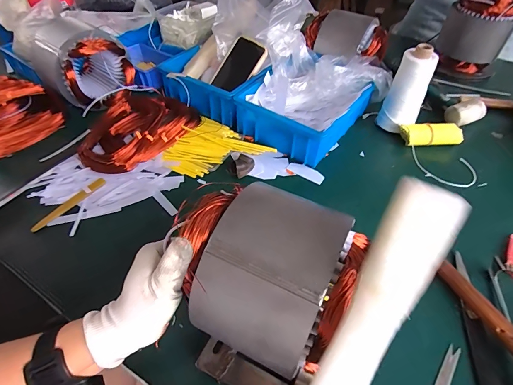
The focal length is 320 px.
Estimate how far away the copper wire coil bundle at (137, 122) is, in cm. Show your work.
Opposite edges: (85, 166), (172, 98)
Physical size ≈ 21.3 cm
Apparent size = √((172 − 85)² + (166 − 98)²) = 110 px
Distance from the camera = focal length × physical size ÷ apparent size = 320 × 21.3 ÷ 110 = 62.0 cm
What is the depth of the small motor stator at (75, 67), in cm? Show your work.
Opposite edges: (47, 21), (88, 105)
Physical size ≈ 19.5 cm
Apparent size = √((88 − 47)² + (105 − 21)²) = 93 px
Distance from the camera = focal length × physical size ÷ apparent size = 320 × 19.5 ÷ 93 = 67.1 cm
